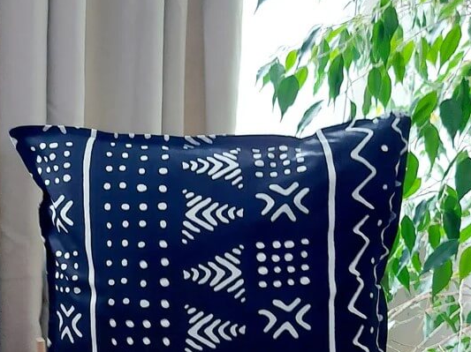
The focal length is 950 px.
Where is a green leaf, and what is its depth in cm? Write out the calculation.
Pixel: (464, 101)
Edge pixels: (462, 78), (465, 126)
Size in pixels = √((465 - 462)² + (126 - 78)²) = 48 px
True size ≈ 6.7 cm
Depth = focal length × true size / size in pixels = 950 × 6.7 / 48 = 132.6 cm
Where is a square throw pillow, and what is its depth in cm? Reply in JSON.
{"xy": [216, 302], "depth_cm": 114.2}
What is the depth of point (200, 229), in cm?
114.7
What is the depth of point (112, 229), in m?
1.15
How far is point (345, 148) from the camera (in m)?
1.17
